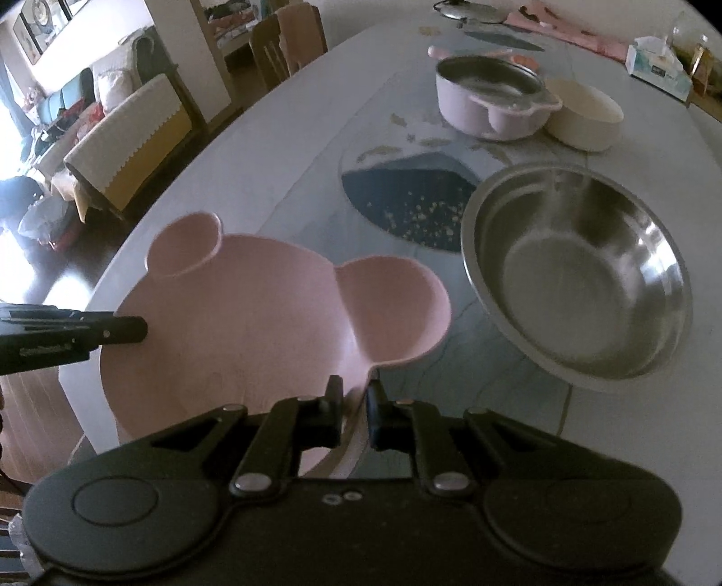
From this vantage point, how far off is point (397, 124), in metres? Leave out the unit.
0.357
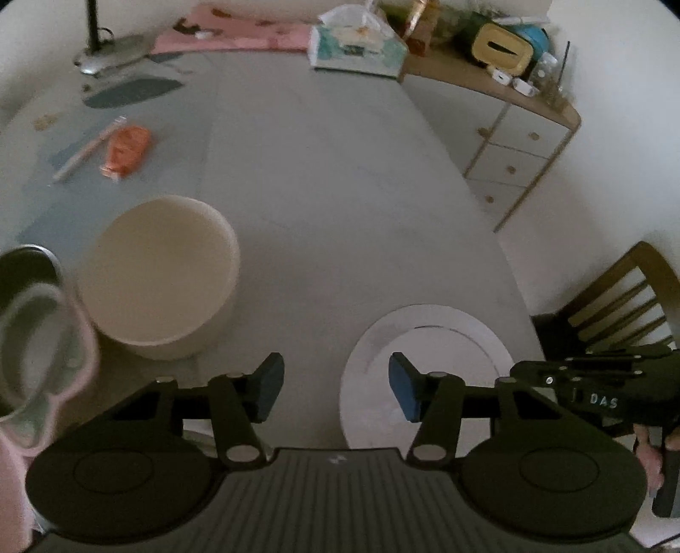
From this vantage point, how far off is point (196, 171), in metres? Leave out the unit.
0.291
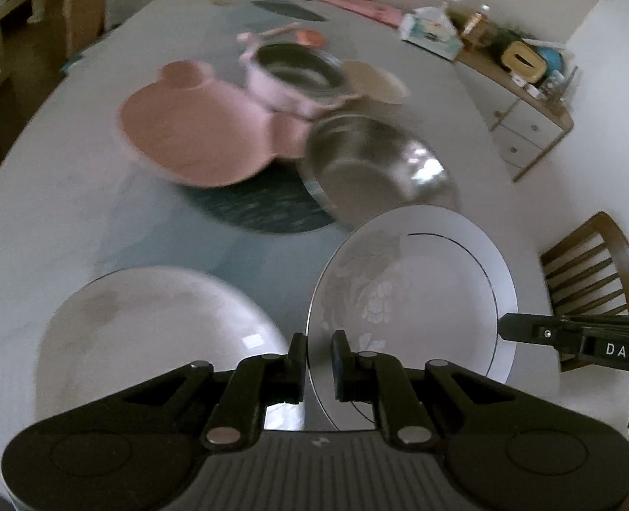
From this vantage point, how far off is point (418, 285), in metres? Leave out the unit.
0.191
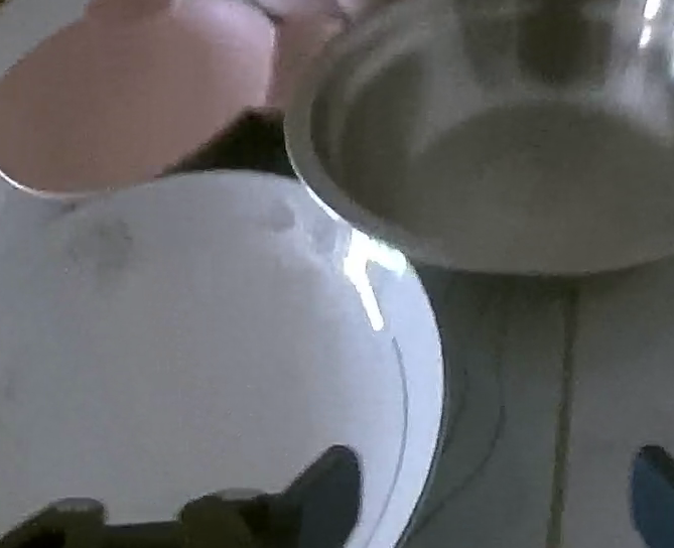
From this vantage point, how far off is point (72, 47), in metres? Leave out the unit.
0.429
